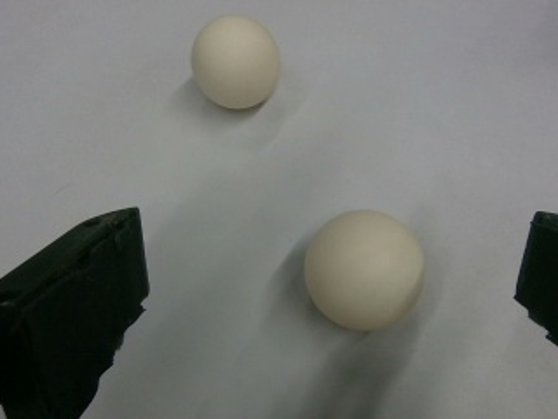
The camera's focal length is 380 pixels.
[request] What's the grasp width for the white ball at (365, 264)? (Unit: millimetres)
[reply] 37 mm
